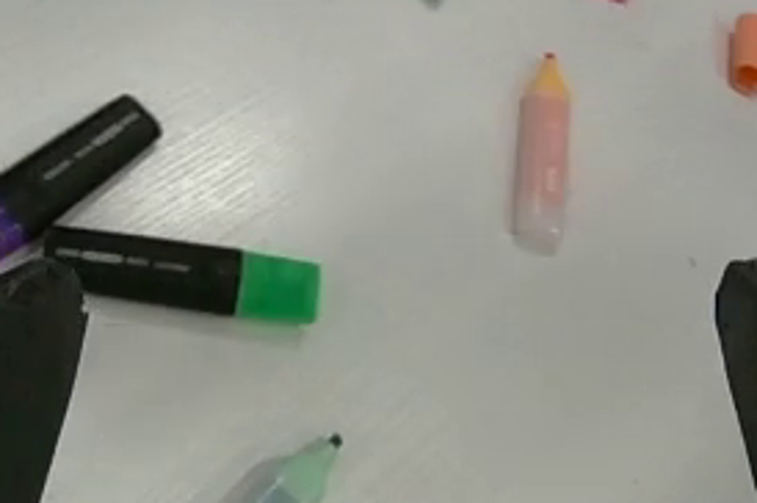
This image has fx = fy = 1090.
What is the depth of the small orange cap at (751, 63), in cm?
62.7
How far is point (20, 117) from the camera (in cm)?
42.3
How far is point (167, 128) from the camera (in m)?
0.446
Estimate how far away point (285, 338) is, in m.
0.423
